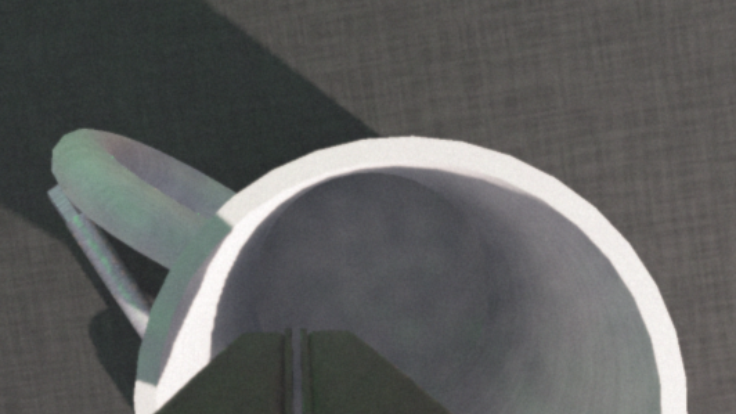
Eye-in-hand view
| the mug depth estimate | 184 mm. |
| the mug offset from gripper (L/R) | Right 36 mm. |
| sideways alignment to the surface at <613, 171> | Right 88 mm. |
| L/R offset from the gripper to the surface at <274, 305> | Left 5 mm. |
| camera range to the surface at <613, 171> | 182 mm. |
